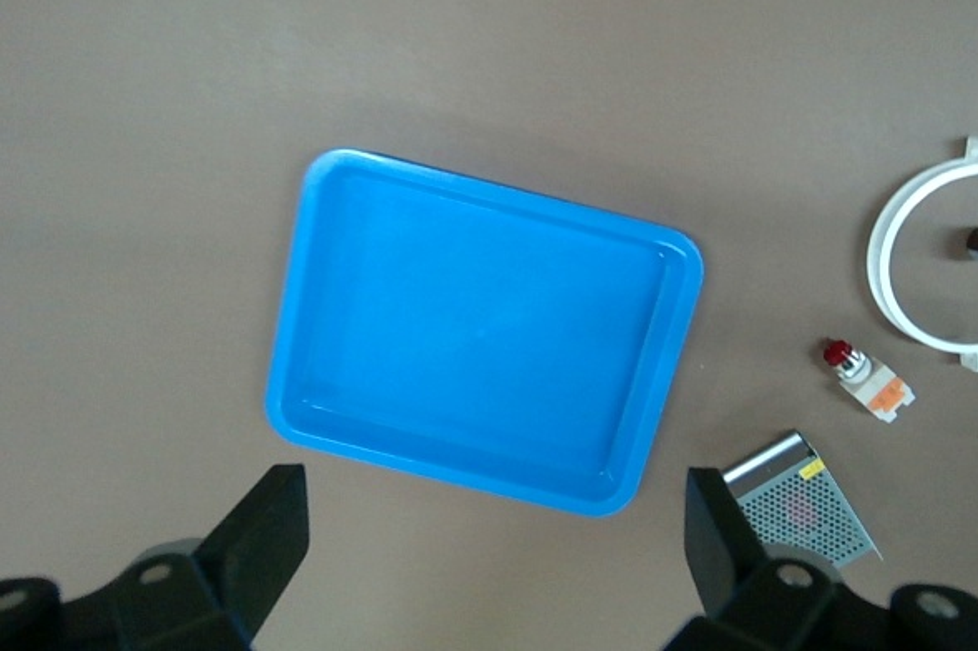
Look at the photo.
Measured left/right from the fingertips, the blue tray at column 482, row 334 sits 0.038 m to the left.
In the pointing direction, the distance still to close between the jaws and the blue tray is 0.404 m.
